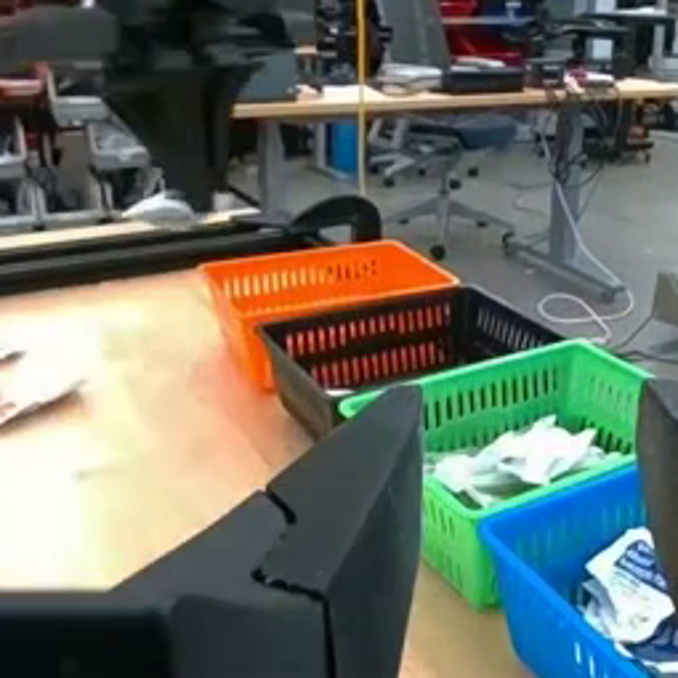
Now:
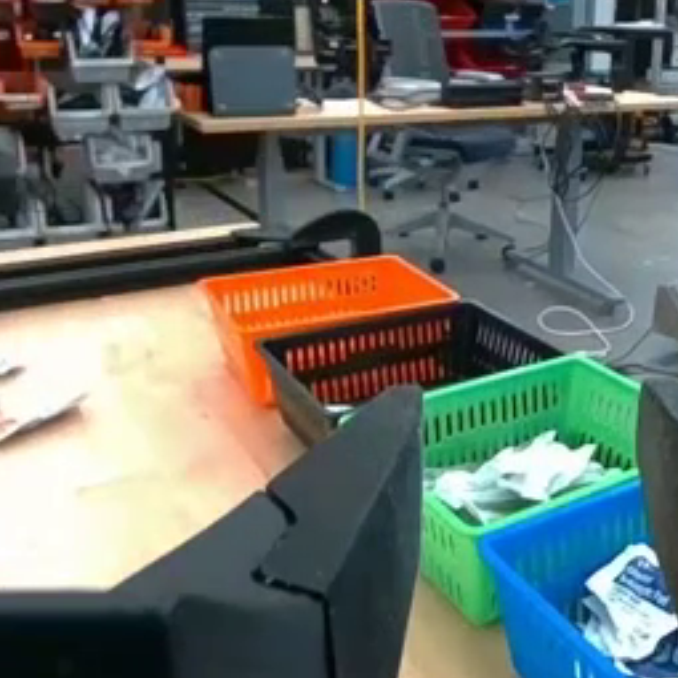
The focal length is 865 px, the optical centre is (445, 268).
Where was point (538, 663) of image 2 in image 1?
[538, 645]
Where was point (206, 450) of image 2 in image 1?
[204, 434]
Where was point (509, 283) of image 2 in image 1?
[509, 269]
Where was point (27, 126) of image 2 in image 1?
[26, 112]
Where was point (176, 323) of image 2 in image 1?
[176, 307]
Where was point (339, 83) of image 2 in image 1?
[338, 70]
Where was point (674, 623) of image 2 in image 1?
[672, 608]
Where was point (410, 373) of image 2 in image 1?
[410, 357]
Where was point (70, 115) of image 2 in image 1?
[69, 101]
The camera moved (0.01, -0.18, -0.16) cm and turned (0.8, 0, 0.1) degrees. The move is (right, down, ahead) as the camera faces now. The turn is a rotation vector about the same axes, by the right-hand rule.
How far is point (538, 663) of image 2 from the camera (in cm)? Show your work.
In image 1: (538, 645)
Lens distortion: small
Without the rotation = (538, 645) rotated by (-0.8, 0, -0.1) degrees = (539, 659)
Shift in y = 659 − 663 = -4 px, too small to triangulate
Depth ≈ 30.2 cm
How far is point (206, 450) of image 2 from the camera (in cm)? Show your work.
In image 1: (204, 434)
Lens distortion: small
Without the rotation = (204, 434) rotated by (-0.8, 0, -0.1) degrees = (204, 447)
Shift in y = 447 − 450 = -3 px, too small to triangulate
Depth ≈ 48.3 cm
